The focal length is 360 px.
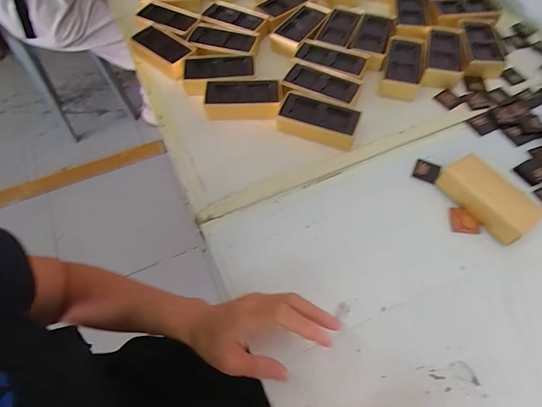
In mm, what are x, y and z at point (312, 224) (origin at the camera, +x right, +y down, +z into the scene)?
(53, 27, 460)

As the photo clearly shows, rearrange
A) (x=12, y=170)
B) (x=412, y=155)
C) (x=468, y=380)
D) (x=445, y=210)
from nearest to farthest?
(x=468, y=380) → (x=445, y=210) → (x=412, y=155) → (x=12, y=170)

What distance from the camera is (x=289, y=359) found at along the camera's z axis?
1.229 ft

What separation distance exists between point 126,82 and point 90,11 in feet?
2.42

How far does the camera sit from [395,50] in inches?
23.69

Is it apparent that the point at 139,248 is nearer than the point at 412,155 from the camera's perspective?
No

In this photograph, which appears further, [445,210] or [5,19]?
[5,19]

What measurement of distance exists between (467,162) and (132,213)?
1197 millimetres

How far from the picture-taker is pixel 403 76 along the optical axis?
565 mm

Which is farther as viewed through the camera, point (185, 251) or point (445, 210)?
point (185, 251)

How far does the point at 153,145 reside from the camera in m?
1.63

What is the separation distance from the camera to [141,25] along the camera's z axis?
675 millimetres

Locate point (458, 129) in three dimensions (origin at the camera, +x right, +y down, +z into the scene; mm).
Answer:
(282, -111, 544)

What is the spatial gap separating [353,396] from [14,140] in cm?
190.1

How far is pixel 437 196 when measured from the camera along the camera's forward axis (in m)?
0.48

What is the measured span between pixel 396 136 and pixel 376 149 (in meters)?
0.04

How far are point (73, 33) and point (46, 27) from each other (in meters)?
0.08

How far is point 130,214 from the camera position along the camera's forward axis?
1.37m

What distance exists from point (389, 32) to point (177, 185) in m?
1.05

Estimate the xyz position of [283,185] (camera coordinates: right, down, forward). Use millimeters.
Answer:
(17, -24, 487)

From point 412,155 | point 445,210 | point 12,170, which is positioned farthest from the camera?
point 12,170

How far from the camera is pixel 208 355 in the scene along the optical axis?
1.135ft

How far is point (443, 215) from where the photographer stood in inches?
18.32
